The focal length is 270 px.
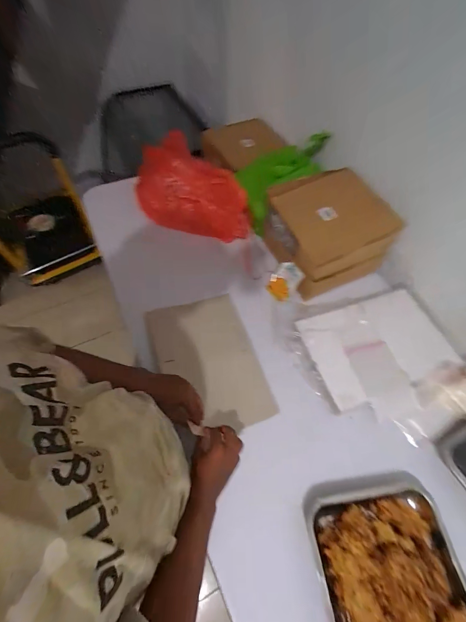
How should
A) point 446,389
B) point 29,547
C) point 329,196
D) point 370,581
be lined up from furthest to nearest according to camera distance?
point 329,196
point 446,389
point 370,581
point 29,547

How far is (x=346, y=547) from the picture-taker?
484 millimetres

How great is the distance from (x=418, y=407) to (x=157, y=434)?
60.2cm

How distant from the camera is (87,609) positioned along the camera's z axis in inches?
6.42

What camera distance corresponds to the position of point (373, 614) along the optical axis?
1.447 feet

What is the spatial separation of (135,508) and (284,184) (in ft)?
2.535

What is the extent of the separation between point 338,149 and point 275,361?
67.9cm

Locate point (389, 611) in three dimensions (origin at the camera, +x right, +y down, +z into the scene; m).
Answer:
(0.249, 0.479, 0.436)

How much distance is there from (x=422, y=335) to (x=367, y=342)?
13.9cm

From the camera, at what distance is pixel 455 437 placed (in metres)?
0.618

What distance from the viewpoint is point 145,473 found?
282 mm

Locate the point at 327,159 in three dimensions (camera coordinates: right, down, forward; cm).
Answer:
(30.5, -48.7, 88.2)

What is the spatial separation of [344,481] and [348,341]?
12.36 inches

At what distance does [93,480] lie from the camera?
0.707ft

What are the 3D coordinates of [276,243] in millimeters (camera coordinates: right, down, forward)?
(128, -197, 806)

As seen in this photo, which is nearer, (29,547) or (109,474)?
(29,547)

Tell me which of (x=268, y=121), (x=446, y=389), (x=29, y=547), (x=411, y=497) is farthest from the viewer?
(x=268, y=121)

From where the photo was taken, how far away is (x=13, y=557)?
0.143 m

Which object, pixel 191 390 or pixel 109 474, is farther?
pixel 191 390

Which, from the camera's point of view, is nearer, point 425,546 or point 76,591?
point 76,591

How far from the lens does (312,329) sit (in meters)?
0.727

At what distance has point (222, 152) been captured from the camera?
1.061 m

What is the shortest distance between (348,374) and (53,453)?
2.040ft
